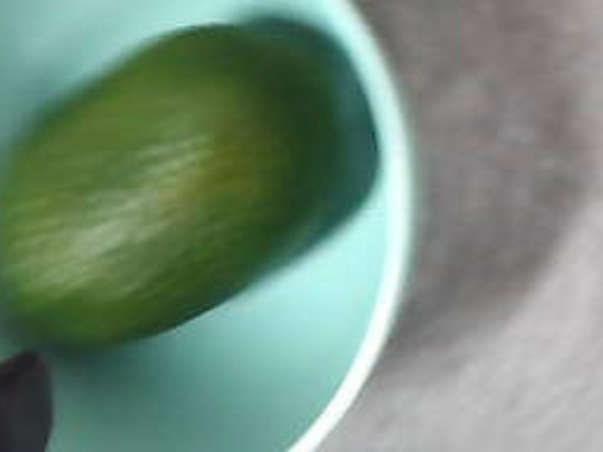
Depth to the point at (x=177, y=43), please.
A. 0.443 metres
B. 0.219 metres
B
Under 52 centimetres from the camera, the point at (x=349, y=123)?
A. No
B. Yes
B
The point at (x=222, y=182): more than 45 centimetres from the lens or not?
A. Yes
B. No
B
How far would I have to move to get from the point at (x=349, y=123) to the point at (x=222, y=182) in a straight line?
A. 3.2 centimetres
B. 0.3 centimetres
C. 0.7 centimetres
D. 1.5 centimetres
A
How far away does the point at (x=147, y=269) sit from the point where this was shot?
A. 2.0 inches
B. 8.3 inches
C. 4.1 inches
B
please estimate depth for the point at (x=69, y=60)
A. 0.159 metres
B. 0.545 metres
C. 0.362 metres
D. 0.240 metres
D
